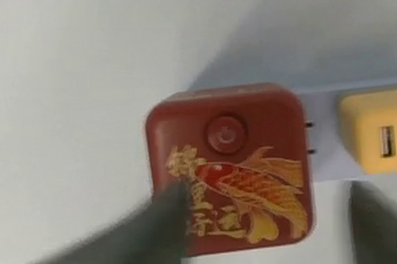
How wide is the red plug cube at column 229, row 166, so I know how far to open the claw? 2 inches.
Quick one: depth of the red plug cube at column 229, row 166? 7 inches.
